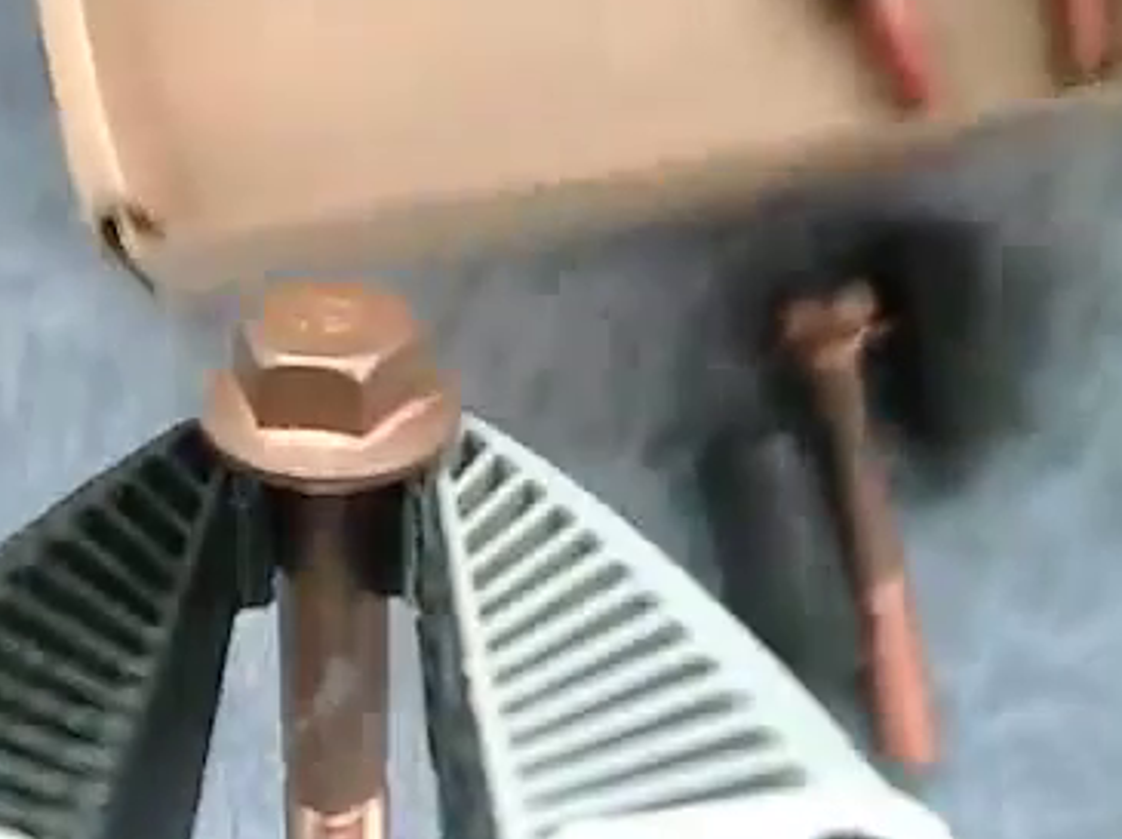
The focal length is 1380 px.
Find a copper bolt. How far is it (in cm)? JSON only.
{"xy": [831, 330], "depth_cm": 21.1}
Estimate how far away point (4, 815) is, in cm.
8.0
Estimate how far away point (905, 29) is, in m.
0.218
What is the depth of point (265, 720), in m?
0.211
